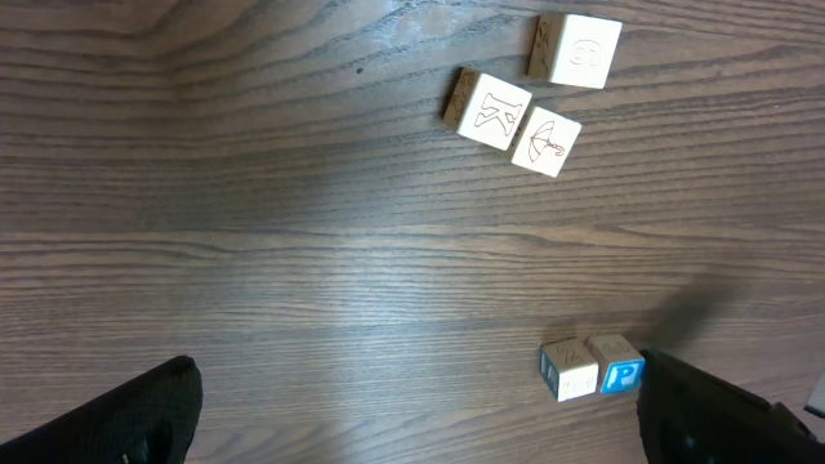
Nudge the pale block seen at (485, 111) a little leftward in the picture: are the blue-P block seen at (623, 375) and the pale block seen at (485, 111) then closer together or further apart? Further apart
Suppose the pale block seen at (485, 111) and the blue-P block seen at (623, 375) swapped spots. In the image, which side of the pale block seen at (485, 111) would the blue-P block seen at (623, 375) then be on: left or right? Left
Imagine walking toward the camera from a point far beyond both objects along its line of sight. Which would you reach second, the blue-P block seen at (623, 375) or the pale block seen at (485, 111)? The pale block
